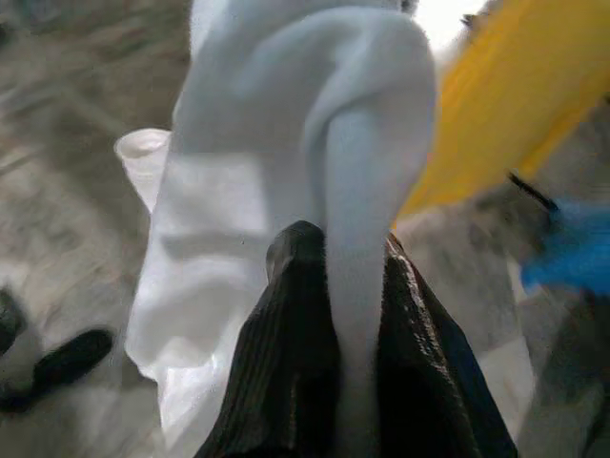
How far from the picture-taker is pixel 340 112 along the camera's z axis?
69 mm

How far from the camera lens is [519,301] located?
0.927 m

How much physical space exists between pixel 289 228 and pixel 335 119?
0.023 meters

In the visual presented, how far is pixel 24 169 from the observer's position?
86.5 cm

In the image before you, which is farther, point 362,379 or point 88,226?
point 88,226

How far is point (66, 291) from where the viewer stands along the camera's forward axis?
78.1 cm

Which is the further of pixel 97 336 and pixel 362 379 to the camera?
pixel 97 336

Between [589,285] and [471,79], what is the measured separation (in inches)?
21.45

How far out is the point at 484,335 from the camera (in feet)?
2.860

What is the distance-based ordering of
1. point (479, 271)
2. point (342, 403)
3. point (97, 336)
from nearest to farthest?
1. point (342, 403)
2. point (97, 336)
3. point (479, 271)

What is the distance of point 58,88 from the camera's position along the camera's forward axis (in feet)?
3.165

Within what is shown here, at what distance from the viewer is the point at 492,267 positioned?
0.959 metres

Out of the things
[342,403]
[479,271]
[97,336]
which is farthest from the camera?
[479,271]

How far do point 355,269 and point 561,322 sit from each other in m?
1.073

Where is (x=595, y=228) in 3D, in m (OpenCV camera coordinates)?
(0.714, 0.006, 0.952)

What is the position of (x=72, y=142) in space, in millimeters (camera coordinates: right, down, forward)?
(-542, -195, 911)

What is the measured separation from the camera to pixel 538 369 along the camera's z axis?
86.2 centimetres

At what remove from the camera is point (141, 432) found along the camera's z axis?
0.673m

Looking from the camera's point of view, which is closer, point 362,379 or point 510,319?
point 362,379

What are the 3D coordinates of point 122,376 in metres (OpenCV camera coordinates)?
(-0.333, 0.276, 0.713)

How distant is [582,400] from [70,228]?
1172mm

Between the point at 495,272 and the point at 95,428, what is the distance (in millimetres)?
904

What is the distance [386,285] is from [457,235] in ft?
3.266
